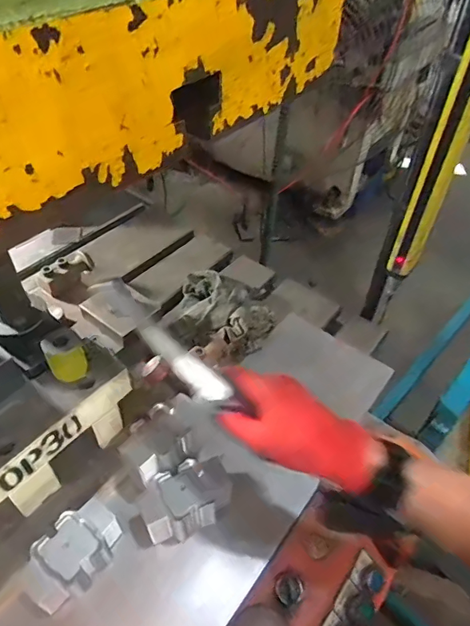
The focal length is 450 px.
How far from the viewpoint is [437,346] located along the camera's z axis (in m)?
1.46

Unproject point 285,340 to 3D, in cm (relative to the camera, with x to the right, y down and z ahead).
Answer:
(9.1, 4.9, 81.1)

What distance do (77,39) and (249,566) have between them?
532 millimetres

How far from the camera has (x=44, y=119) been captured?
183 mm

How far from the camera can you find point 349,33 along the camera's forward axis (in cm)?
205.8

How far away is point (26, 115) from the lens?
0.18 m

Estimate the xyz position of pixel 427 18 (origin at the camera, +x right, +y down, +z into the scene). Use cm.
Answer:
(67.1, -102.8, 155.7)

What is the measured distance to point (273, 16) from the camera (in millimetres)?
265

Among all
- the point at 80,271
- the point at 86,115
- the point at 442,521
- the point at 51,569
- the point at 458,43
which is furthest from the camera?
the point at 80,271

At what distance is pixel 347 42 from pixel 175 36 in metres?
2.25

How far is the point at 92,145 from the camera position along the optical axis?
0.21 meters

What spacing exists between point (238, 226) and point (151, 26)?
230.5 centimetres

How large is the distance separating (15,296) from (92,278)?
0.31m

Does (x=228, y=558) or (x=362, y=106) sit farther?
(x=362, y=106)

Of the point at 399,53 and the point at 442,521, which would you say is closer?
the point at 442,521

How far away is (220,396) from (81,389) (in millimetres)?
188

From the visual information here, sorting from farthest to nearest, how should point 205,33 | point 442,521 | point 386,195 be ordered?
point 386,195 > point 442,521 > point 205,33

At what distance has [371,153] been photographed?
2241 millimetres

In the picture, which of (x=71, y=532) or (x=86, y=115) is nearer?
(x=86, y=115)

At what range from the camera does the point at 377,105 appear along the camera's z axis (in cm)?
191.1

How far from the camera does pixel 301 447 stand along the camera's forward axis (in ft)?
1.23

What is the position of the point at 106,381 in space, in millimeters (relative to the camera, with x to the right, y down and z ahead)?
(-149, 79, 515)

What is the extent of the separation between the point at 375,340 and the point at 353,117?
5.147 feet
